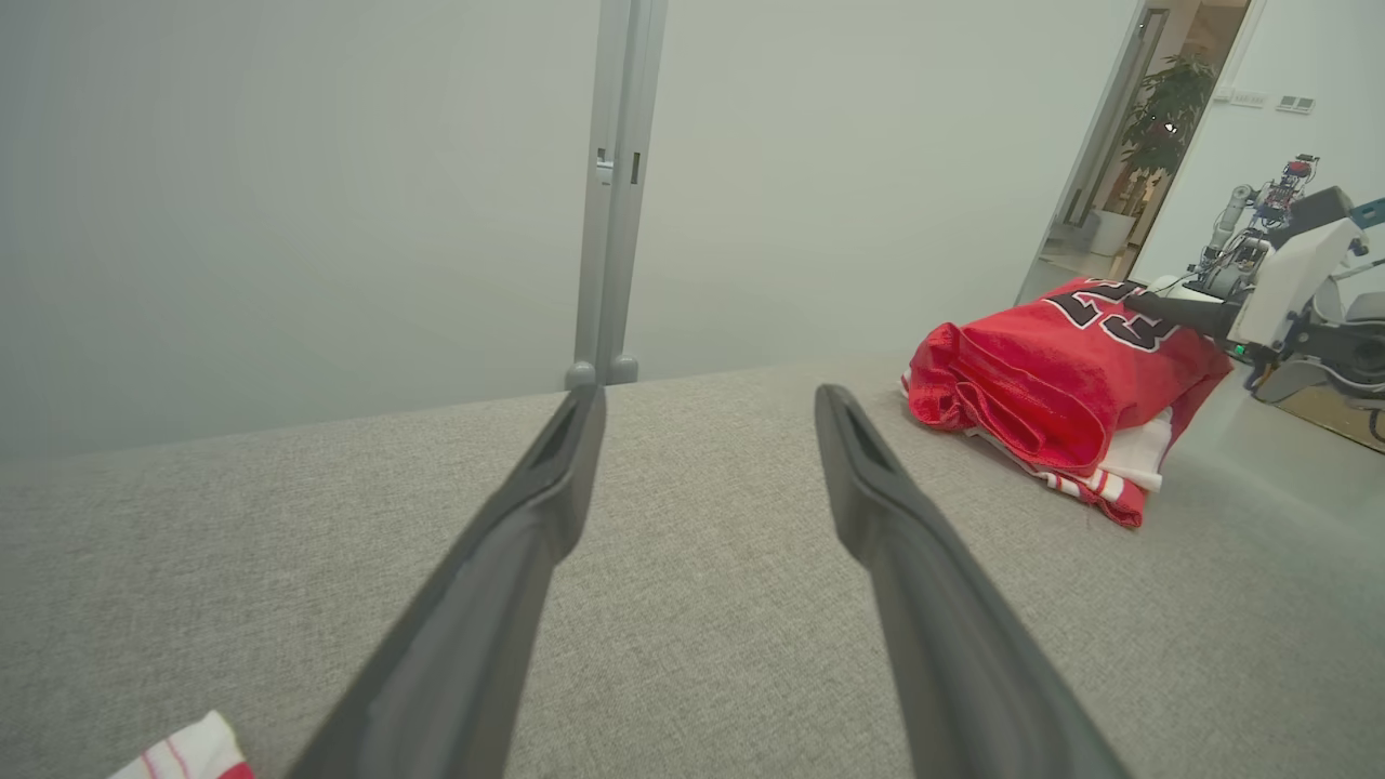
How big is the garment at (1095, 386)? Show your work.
Physical size ≈ 17.2 cm
Opposite edges: (971, 323), (1182, 431)
Size in pixels = sqrt((1182 - 971)^2 + (431 - 323)^2) = 237 px
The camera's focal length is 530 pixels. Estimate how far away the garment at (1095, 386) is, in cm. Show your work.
Depth = focal length * physical size / size in pixels = 530 * 17.2 / 237 = 38.5 cm
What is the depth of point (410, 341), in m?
0.58
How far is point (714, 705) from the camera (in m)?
0.18
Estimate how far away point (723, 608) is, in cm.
21.3
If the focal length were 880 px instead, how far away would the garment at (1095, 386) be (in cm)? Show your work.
Depth = focal length * physical size / size in pixels = 880 * 17.2 / 237 = 63.9 cm
